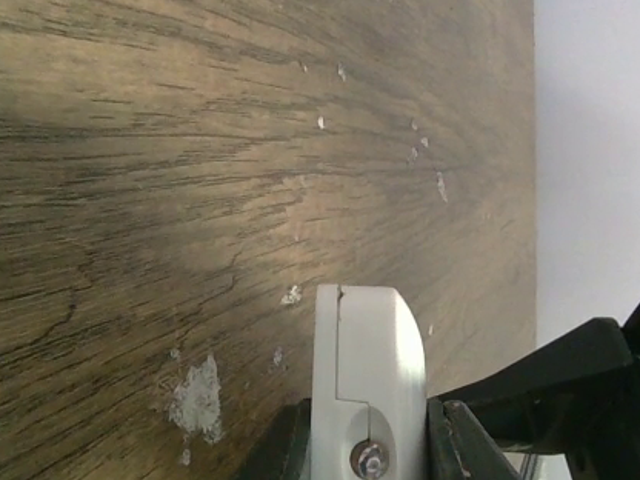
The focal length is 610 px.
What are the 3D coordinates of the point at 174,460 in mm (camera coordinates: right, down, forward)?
(-28, 43, 122)

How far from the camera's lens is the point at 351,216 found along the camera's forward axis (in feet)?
0.654

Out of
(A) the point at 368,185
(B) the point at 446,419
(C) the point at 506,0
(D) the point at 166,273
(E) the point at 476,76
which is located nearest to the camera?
(B) the point at 446,419

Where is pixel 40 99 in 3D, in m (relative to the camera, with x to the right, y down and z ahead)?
(-0.042, -0.021, 0.093)

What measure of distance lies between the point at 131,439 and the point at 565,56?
69.6cm

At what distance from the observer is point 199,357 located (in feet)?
0.423

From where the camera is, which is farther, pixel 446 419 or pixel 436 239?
pixel 436 239

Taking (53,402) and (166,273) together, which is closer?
(53,402)

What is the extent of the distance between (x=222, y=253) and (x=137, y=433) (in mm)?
41

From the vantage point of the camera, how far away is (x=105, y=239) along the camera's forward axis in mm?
105

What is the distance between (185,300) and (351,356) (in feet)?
0.166

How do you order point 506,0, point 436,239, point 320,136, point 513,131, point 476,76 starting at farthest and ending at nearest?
point 513,131 → point 506,0 → point 476,76 → point 436,239 → point 320,136

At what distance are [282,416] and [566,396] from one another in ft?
0.441

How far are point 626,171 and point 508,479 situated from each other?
692mm

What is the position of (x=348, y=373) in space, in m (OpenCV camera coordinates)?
(0.004, 0.018, 0.084)

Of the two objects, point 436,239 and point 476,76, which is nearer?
point 436,239

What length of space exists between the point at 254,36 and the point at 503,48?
0.378 metres

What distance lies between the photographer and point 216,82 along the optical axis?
13.2 cm

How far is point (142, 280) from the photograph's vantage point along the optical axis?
0.372 ft

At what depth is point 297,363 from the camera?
0.168 metres

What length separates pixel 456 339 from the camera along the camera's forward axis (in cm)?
33.3

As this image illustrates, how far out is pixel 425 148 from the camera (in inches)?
10.84

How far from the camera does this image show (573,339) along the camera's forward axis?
18.9cm
